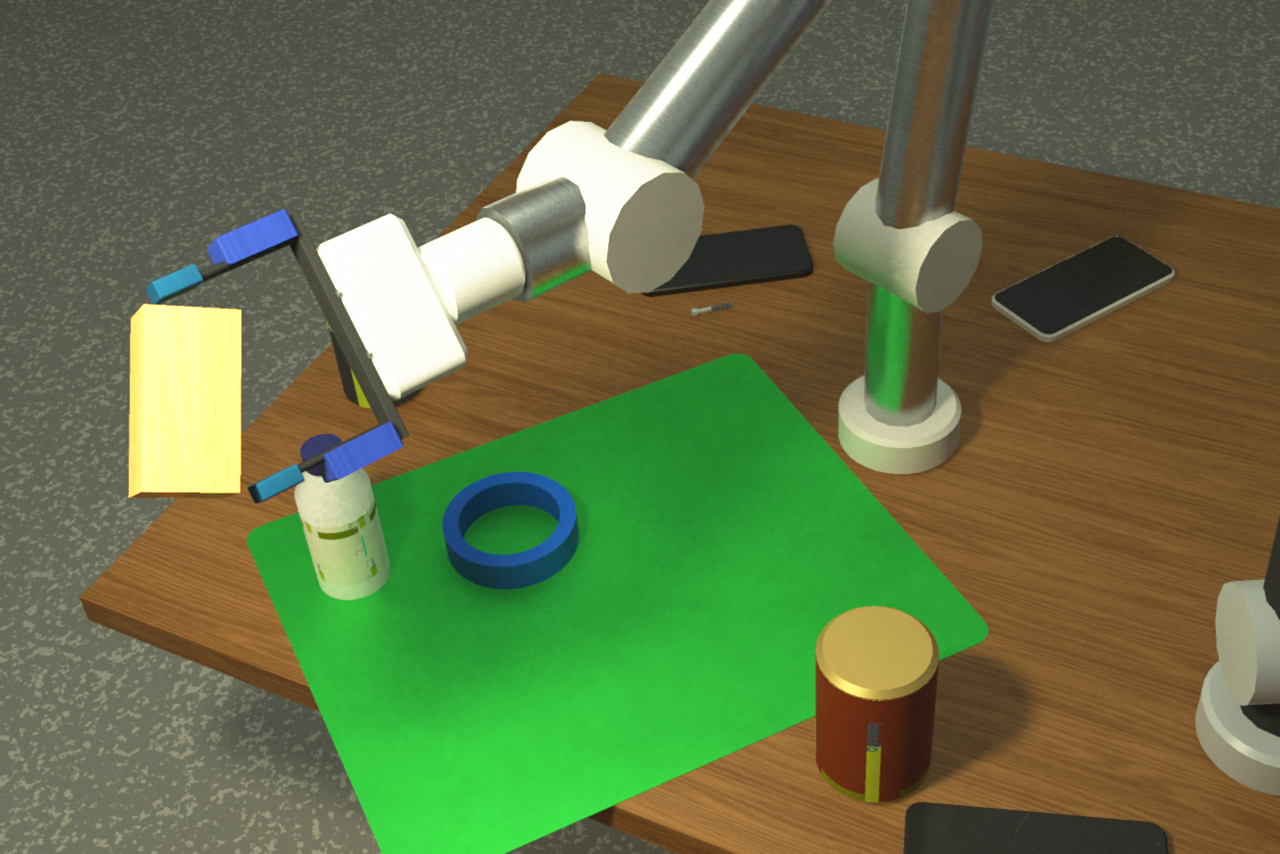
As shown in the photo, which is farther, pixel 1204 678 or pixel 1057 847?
pixel 1204 678

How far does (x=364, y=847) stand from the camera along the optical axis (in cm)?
178.0

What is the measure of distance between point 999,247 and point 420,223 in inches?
54.11

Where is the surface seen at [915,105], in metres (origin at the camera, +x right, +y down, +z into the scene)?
(0.182, -0.213, 1.097)

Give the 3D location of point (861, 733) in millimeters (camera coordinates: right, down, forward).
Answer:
(134, 185, 1000)

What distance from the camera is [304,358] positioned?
95.45 inches

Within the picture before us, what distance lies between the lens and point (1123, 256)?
1.45 metres

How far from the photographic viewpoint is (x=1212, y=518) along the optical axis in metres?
1.21

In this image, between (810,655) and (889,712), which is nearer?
(889,712)

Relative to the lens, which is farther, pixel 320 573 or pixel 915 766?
pixel 320 573

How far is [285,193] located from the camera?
9.060 feet

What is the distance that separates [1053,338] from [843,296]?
0.604 feet

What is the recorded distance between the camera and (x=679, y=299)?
4.778 feet

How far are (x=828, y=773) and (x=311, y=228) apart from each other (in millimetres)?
1835

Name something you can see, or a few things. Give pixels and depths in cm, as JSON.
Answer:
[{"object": "phone", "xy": [741, 260], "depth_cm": 148.0}]

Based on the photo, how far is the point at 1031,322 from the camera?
4.548 ft

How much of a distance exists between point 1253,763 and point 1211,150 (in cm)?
185.8

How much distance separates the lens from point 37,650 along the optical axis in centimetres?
202.6
